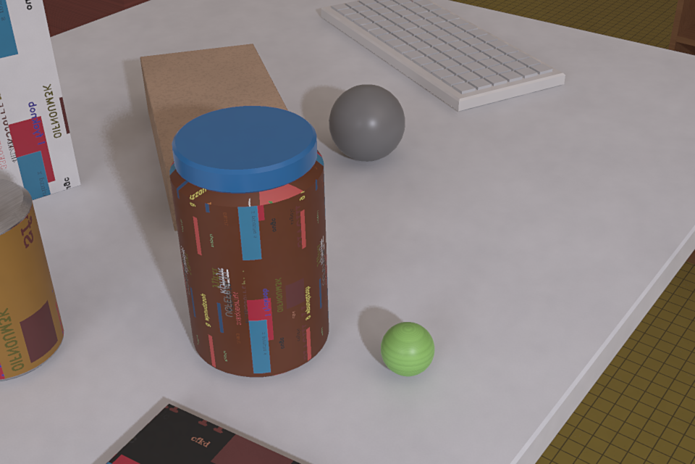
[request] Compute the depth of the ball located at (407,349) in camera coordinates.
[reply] The depth is 535 mm.
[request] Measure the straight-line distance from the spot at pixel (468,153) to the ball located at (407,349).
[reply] Somewhere around 305 mm.
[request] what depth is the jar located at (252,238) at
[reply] Maybe 492 mm.
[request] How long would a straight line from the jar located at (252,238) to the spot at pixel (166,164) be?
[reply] Straight line: 202 mm.
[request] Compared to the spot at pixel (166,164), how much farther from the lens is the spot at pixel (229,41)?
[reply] It's 360 mm deeper.
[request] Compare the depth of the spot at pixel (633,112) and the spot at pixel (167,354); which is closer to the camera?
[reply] Closer: the spot at pixel (167,354)
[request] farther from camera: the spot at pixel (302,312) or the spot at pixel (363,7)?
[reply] It would be the spot at pixel (363,7).
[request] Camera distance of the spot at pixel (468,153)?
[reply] About 796 mm from the camera.
